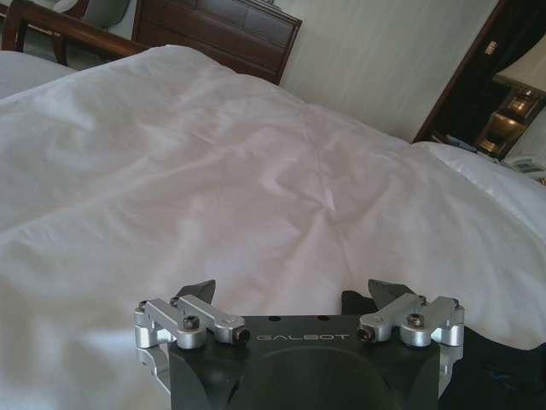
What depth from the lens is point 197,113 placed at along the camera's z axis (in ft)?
2.280

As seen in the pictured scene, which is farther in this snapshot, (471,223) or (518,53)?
(518,53)

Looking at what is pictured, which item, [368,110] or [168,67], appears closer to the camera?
[168,67]

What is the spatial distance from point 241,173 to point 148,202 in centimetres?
18.6

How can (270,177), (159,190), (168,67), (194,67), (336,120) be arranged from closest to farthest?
(159,190)
(270,177)
(168,67)
(194,67)
(336,120)

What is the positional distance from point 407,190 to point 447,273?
30.7 centimetres

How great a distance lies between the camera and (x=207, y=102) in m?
0.782

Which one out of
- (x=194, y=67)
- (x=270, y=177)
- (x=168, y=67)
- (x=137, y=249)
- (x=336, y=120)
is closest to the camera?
(x=137, y=249)

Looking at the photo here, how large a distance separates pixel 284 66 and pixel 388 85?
45.44 inches

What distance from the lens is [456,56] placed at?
10.113ft

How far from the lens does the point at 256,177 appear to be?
53.4cm

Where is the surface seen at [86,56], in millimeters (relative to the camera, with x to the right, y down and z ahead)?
(-1458, -1181, 2586)

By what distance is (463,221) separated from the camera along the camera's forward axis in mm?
727

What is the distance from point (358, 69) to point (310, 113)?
234.4cm

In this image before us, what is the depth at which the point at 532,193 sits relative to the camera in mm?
1015

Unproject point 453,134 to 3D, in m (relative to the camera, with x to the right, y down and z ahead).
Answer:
(1.719, -0.720, 3.224)

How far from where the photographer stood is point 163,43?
249.2 cm

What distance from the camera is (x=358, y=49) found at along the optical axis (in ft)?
9.914

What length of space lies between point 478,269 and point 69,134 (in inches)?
25.02

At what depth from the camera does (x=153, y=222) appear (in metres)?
0.341

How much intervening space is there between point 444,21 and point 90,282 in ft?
11.691

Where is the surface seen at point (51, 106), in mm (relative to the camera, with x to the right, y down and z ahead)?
(-303, -140, 453)
